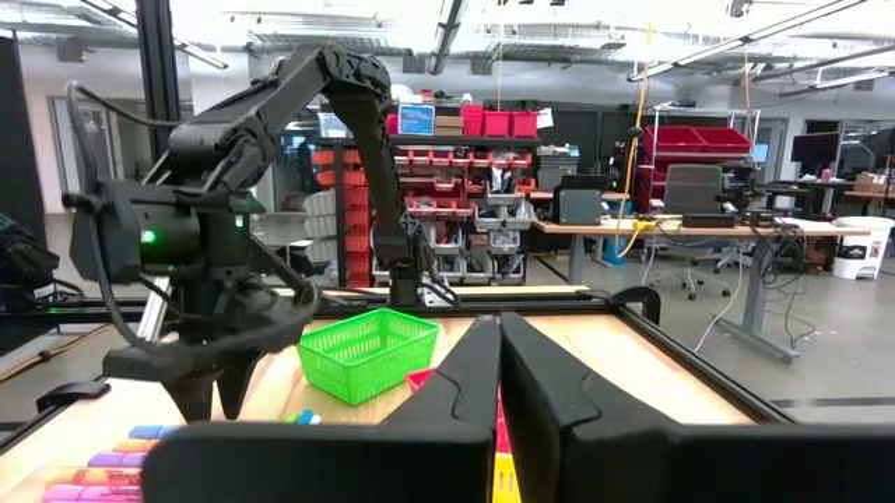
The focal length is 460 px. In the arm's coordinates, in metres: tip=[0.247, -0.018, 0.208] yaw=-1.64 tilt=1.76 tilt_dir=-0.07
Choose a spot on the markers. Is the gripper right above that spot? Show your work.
Markers: at (105, 474)
Going straight down, the gripper lands: below the picture
Offset right in the picture: about -0.280 m
Offset up in the picture: about 0.215 m
Picture right, in the arm's axes = (cos(yaw), sin(yaw)) = (cos(-1.64), sin(-1.64)) = (-0.069, -0.998)
Picture up, in the arm's axes = (-sin(yaw), cos(yaw)) = (0.998, -0.069)
Move = offset right * picture right + offset up * picture up = -0.280 * (-0.069, -0.998) + 0.215 * (0.998, -0.069) = (0.234, 0.265) m
New position = tip + move = (0.247, -0.018) + (0.234, 0.265) = (0.481, 0.247) m
Distance to move = sqrt(0.234^2 + 0.265^2) = 0.354 m
Lined up (within 0.02 m)? 0.354 >= 0.02, so no
